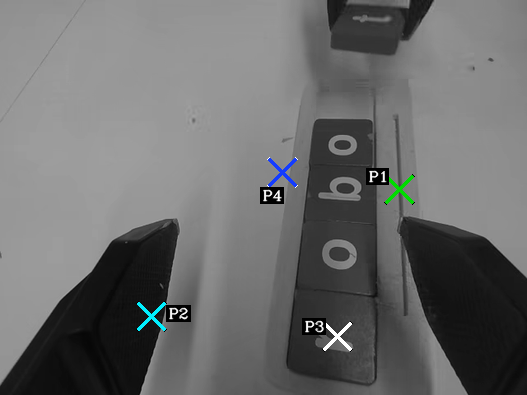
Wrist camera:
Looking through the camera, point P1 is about 15 cm away.
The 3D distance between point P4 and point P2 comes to 11 cm.
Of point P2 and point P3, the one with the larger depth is point P3.
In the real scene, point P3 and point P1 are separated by 7 cm, point to point.
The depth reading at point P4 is 18 cm.
